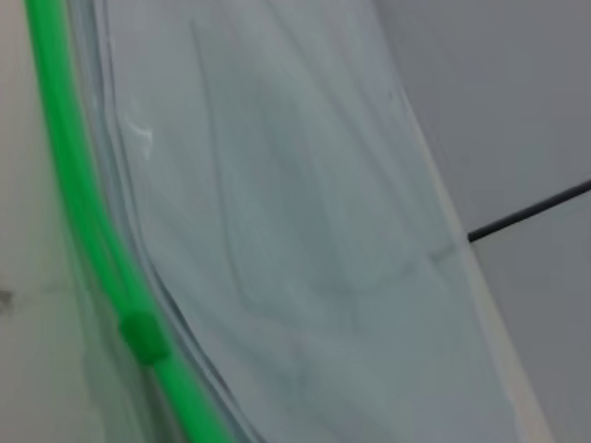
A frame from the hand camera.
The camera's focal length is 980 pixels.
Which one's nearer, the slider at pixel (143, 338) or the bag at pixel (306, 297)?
slider
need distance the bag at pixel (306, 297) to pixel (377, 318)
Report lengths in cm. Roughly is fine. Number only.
5
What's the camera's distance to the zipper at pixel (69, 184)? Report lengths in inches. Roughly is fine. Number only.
9
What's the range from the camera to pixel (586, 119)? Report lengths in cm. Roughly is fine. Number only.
45
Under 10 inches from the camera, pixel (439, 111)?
Nope.
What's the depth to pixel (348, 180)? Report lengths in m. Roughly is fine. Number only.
0.37
